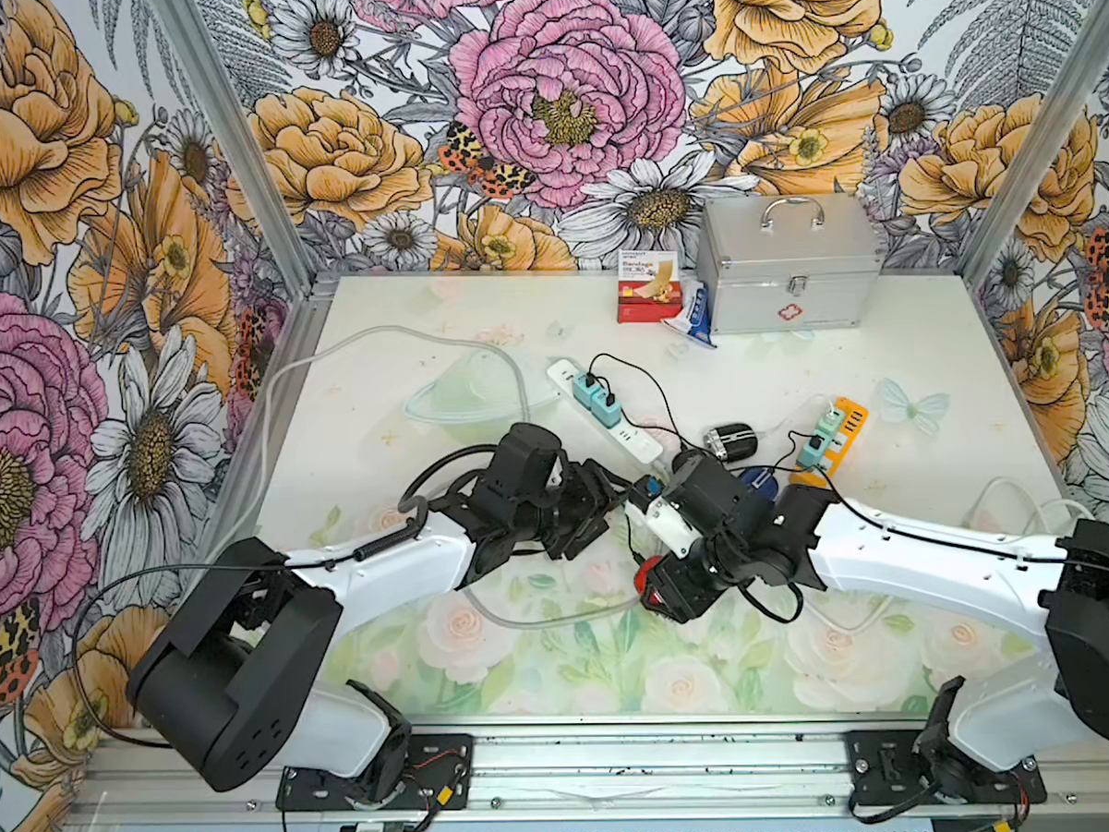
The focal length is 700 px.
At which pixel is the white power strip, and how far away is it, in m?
(564, 373), 1.081 m
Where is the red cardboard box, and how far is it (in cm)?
(650, 290), 116.6 cm
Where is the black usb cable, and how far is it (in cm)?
(672, 428), 100.9 cm
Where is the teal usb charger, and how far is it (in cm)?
(595, 399), 98.8 cm
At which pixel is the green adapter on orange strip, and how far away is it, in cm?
(812, 451), 93.2 cm
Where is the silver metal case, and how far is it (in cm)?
(766, 264), 108.1 cm
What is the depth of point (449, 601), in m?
0.87
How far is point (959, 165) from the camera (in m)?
1.11
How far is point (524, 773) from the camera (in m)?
0.77
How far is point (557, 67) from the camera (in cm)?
98.3
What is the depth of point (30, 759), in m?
0.69
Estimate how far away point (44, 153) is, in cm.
70.2
